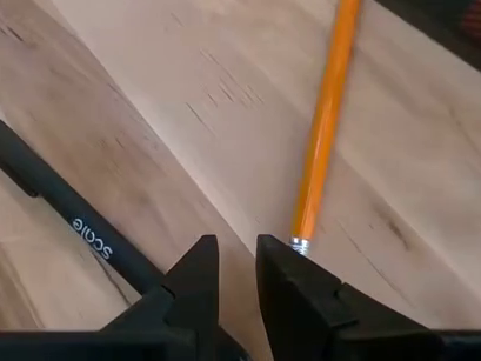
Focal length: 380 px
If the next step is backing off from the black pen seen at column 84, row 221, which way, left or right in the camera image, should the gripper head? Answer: Right.
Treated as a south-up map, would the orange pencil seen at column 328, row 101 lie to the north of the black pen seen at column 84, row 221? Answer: No.
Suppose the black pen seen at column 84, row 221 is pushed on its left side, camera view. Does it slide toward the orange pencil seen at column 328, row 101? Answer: Yes.
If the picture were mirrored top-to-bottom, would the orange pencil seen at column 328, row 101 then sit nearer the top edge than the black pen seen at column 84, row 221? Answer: No.
